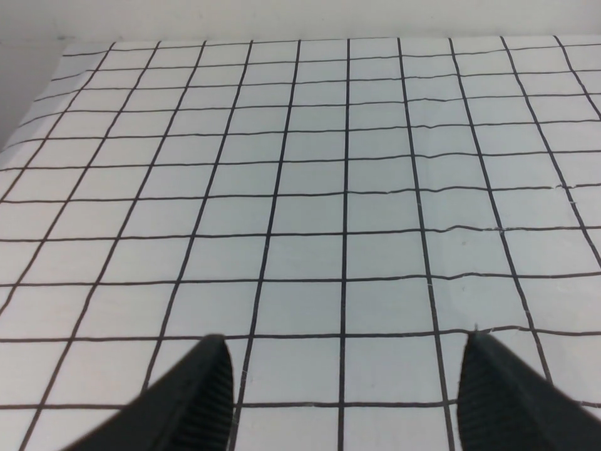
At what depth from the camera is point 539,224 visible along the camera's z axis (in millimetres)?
324

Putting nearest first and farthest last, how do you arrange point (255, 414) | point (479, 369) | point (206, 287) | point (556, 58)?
1. point (479, 369)
2. point (255, 414)
3. point (206, 287)
4. point (556, 58)

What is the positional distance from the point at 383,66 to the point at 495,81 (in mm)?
95

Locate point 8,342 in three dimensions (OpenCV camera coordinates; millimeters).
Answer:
(-143, 58, 288)

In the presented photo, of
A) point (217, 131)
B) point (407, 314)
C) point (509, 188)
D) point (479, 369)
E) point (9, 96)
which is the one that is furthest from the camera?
point (9, 96)

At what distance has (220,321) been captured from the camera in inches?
11.32

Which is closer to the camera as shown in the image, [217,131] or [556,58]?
[217,131]

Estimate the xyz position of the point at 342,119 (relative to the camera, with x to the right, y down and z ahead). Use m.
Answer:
(0.032, -0.080, 0.426)

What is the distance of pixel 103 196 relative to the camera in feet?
1.225

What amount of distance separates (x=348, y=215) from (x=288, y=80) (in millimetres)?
183

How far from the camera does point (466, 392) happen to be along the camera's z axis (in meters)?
0.109

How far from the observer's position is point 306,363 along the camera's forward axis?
263mm

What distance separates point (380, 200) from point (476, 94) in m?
0.152

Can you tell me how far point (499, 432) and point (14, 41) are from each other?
600 mm

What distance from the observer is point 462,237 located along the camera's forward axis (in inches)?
12.65

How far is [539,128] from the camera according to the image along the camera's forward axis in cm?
39.8

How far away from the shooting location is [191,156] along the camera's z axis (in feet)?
1.317

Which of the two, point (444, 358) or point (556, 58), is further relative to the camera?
point (556, 58)

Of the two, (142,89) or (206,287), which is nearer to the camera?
(206,287)

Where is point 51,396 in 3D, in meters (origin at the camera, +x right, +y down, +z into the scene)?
(-0.112, 0.077, 0.262)

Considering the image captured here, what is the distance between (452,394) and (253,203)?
0.173 meters

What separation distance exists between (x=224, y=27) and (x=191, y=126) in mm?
155

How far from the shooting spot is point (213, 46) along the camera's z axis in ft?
1.756
